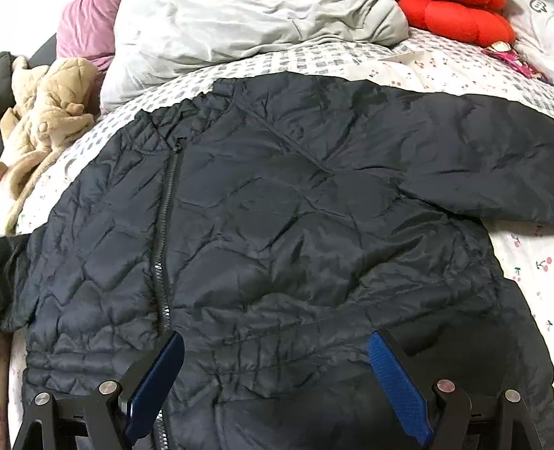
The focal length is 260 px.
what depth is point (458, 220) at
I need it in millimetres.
The z-distance from the camera to point (458, 220) is 187 mm.
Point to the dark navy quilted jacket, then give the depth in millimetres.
(276, 239), 212 mm
